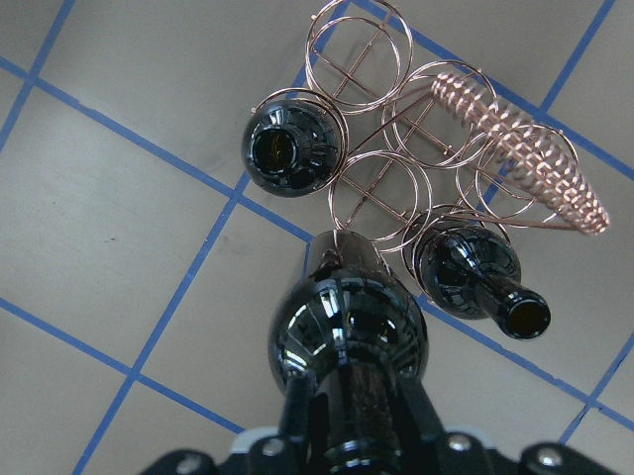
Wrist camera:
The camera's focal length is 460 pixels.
What's the camera's distance to the spot at pixel (298,218)?
508 mm.
Estimate the camera's range to the spot at pixel (383,306).
196 mm.
distance from the spot at pixel (298,218) to the spot at pixel (383,306)?
320 mm.
I'm trying to figure out if the spot at pixel (372,89) or the spot at pixel (294,164) is closer to the camera. Which?
The spot at pixel (294,164).
How much farther from the viewer is the spot at pixel (229,333) than the spot at pixel (399,327)?
333 mm.
The spot at pixel (136,331) and the spot at pixel (229,333): distance?
106 mm.
For this image, determine the depth of the spot at pixel (136,331).
526 mm.
